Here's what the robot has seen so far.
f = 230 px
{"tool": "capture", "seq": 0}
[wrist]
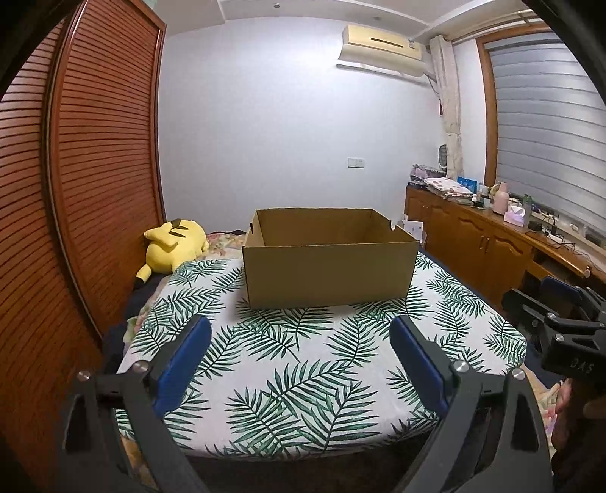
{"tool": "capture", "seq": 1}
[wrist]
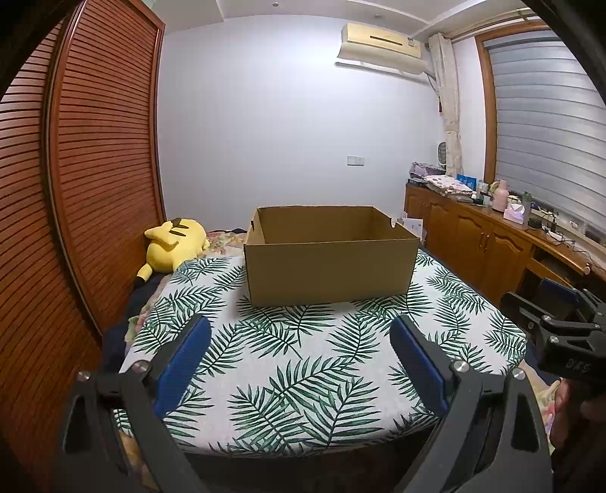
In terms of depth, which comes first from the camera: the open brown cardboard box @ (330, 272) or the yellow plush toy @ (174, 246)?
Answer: the open brown cardboard box
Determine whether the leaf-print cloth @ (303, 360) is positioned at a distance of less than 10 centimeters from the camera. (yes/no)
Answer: no
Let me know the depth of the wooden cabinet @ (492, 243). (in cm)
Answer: 115.1 centimeters
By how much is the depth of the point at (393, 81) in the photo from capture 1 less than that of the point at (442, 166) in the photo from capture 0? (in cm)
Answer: 28.6 centimeters
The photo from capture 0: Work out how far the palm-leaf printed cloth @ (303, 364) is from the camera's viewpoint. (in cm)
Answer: 29.1 centimeters
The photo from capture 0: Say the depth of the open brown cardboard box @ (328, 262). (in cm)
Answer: 37.0 centimeters
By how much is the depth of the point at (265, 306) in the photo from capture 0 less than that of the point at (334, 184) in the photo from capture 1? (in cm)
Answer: 177.0 centimeters
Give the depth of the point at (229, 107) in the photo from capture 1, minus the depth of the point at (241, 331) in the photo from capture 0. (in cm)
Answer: 138.2 centimeters
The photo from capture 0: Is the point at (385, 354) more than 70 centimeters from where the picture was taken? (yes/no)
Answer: no
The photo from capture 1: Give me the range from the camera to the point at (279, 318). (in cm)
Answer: 37.8 centimeters
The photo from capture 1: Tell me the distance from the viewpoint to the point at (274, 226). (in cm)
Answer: 58.1 centimeters
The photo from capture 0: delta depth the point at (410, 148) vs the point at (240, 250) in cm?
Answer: 79.2 centimeters
